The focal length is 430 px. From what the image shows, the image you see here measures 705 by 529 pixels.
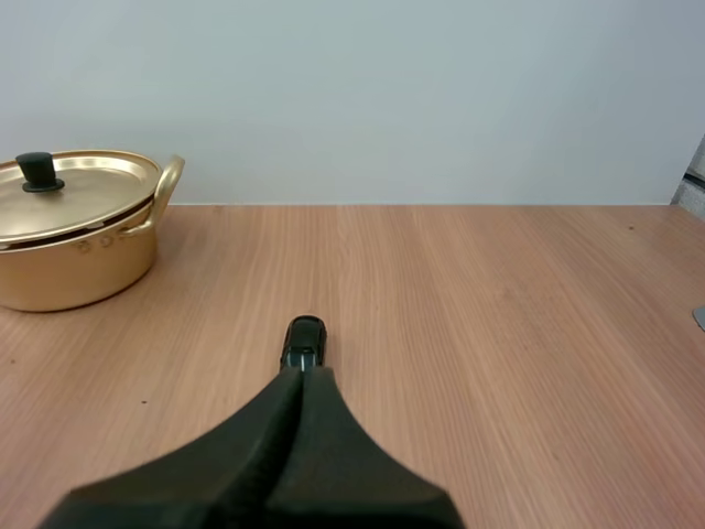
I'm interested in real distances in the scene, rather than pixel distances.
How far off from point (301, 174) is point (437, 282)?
0.653 feet

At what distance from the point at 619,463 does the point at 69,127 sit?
53.8 centimetres

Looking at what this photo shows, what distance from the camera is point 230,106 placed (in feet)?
1.387

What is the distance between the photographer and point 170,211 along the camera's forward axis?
0.469 metres

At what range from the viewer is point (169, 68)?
39.9 cm

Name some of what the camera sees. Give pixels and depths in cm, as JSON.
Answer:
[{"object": "car", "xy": [305, 343], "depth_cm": 26.4}]

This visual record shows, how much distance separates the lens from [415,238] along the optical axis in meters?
0.435

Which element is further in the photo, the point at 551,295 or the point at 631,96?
the point at 631,96

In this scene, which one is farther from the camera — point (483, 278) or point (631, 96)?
point (631, 96)

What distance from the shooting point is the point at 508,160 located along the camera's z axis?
1.551 ft

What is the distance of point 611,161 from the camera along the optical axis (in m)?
0.482

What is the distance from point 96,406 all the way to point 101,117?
11.90 inches

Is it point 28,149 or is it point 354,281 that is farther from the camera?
point 28,149

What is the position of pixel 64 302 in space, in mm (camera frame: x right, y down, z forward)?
(-220, 25, 319)

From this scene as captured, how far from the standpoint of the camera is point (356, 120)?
43.7 centimetres

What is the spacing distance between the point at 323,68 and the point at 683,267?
396mm

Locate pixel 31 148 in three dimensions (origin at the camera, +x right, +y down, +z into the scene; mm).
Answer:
(-334, -124, 436)

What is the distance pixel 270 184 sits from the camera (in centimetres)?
47.4
